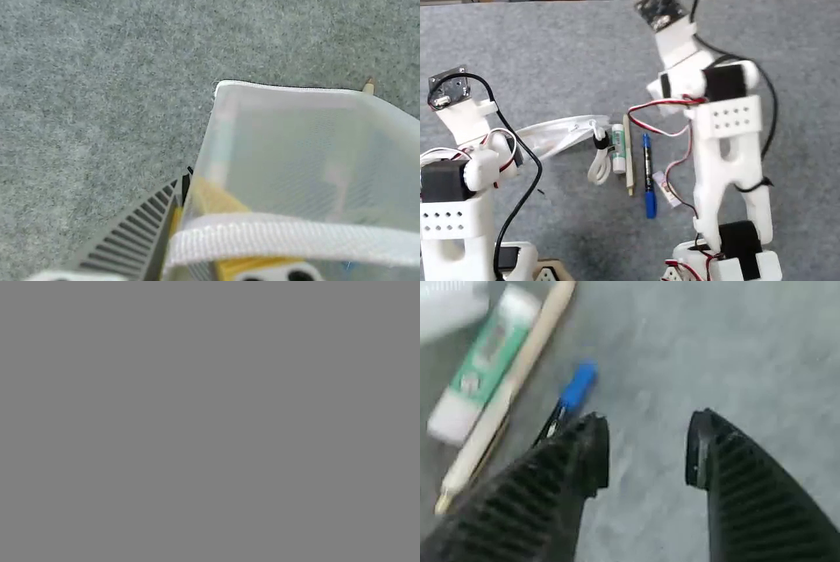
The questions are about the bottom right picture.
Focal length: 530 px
Determine whether the tube at 481,366 is wider than 4.3 centimetres.
no

what depth is the tube at 481,366 at
Report lengths in cm.
26.5 centimetres

What length does the tube at 481,366 have, in cm?
8.4 centimetres

